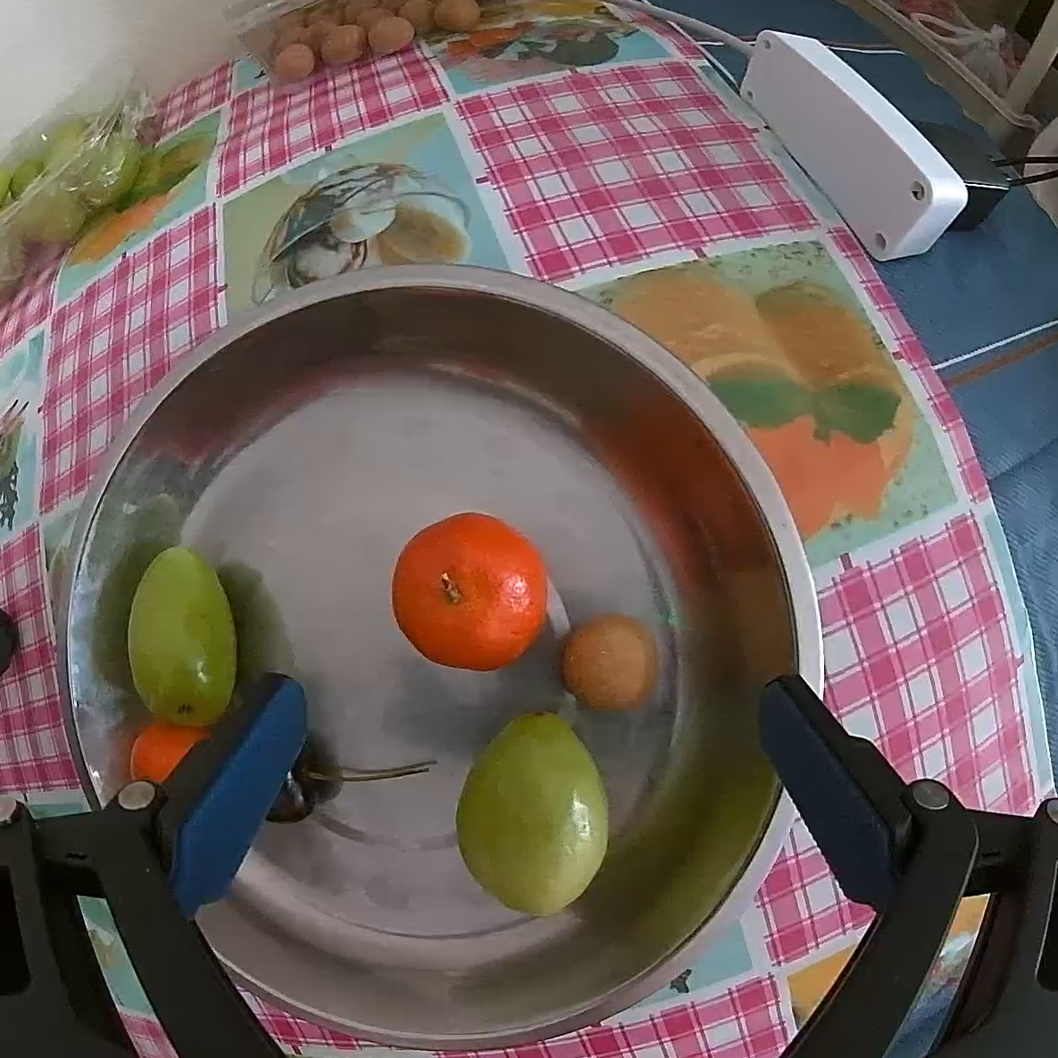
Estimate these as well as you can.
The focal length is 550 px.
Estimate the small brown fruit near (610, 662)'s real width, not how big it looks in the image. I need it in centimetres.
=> 2.5
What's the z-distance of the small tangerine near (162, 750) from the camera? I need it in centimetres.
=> 12.7
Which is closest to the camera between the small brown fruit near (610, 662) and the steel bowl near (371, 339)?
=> small brown fruit
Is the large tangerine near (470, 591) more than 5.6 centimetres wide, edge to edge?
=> No
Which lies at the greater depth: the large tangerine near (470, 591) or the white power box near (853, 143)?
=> white power box
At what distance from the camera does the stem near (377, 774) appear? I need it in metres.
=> 0.150
